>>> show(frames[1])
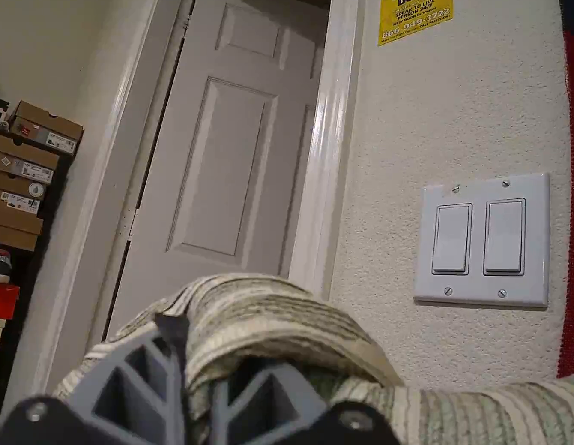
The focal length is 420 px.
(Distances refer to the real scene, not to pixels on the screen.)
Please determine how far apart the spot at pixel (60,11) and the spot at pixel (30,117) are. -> Best guess: 0.64 metres.
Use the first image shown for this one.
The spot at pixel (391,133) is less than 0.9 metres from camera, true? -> yep
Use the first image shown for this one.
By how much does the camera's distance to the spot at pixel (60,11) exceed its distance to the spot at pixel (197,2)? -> Just about 0.23 metres.
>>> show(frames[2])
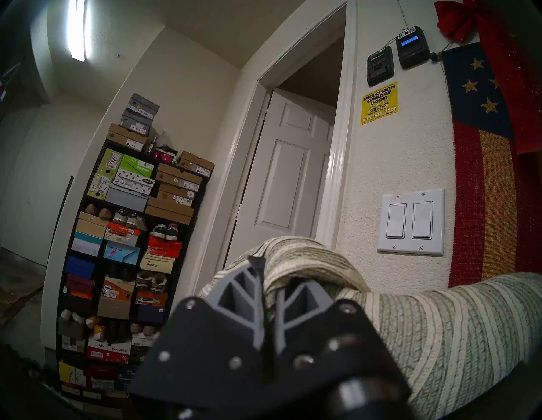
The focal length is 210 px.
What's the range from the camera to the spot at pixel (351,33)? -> Maybe 0.65 metres.
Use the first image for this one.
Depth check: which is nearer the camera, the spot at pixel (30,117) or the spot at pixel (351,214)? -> The spot at pixel (351,214) is nearer the lens.
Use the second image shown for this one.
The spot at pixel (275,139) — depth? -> Somewhere near 1.36 metres.
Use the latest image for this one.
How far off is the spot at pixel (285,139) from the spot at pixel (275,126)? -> About 0.11 metres.
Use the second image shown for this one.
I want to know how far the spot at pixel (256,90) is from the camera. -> I'd say 1.41 metres.
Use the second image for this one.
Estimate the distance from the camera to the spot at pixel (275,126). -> Around 1.38 metres.
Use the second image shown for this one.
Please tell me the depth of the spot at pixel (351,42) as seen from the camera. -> Roughly 0.63 metres from the viewpoint.
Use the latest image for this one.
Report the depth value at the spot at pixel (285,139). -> Its depth is about 1.37 metres.
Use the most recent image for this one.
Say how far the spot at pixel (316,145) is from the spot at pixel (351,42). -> About 0.78 metres apart.
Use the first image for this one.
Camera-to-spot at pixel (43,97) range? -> 1.49 metres from the camera.
